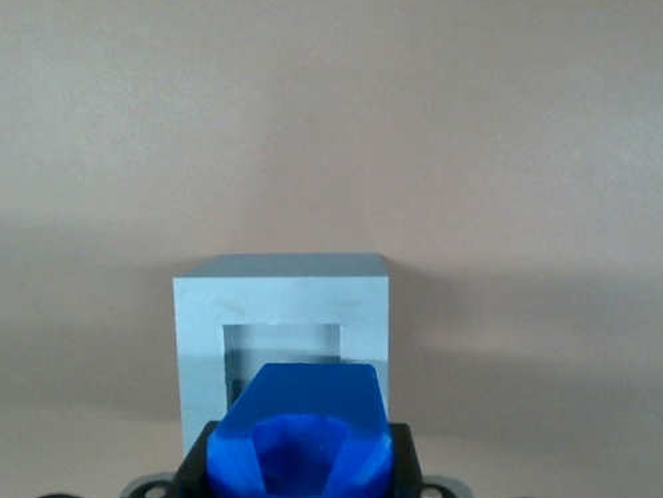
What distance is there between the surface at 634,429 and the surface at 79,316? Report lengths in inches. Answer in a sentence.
The direct distance between the surface at 634,429 and the surface at 79,316 works out to 13.2 in.
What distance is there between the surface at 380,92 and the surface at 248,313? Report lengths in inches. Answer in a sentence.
The direct distance between the surface at 380,92 and the surface at 248,313 works out to 5.6 in.
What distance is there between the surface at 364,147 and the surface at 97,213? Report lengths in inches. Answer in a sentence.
The direct distance between the surface at 364,147 and the surface at 97,213 works out to 6.1 in.
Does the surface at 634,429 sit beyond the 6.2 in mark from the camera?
yes
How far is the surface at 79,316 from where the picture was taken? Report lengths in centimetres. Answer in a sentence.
The surface at 79,316 lies at roughly 30.1 cm from the camera.
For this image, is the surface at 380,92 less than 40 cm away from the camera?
yes
